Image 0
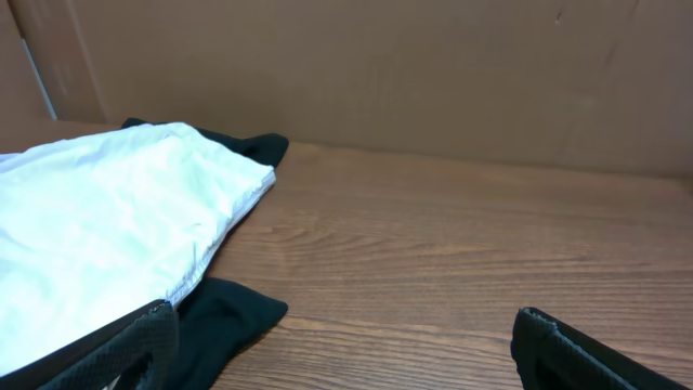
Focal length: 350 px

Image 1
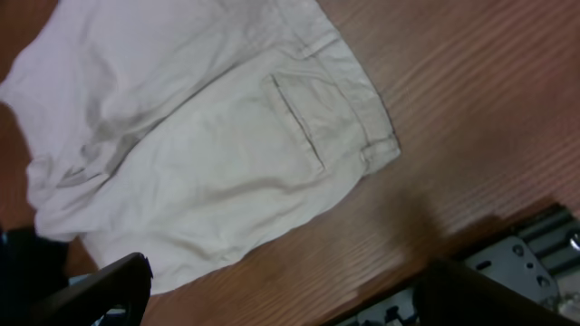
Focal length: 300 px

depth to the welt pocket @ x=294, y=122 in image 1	37.7 centimeters.
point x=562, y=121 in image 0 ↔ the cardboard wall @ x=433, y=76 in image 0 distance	23.5 centimeters.
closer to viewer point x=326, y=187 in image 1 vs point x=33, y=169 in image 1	Point x=326, y=187 in image 1.
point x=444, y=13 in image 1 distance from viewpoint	31.2 centimeters.
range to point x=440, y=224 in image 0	44.2 centimeters.
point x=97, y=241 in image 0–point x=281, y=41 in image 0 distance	37.5 centimeters.
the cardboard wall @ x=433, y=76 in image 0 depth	54.5 centimeters.
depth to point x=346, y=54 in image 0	53.3 centimeters.
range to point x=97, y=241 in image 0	29.2 centimeters.
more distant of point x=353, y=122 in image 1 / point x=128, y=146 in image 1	Point x=128, y=146 in image 1.
